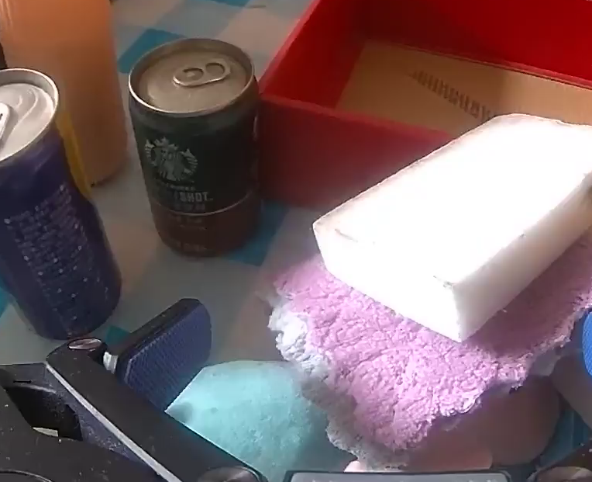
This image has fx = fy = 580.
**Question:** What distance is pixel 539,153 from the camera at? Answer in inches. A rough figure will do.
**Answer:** 7 inches.

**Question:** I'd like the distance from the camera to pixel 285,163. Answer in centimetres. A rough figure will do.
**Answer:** 28 centimetres.

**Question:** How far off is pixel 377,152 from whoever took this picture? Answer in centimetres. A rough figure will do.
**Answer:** 25 centimetres.

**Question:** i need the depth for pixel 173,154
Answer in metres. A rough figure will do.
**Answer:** 0.22 metres.

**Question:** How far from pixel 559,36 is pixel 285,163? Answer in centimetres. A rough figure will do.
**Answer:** 22 centimetres.

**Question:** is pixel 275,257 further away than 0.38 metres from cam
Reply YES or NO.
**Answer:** NO.

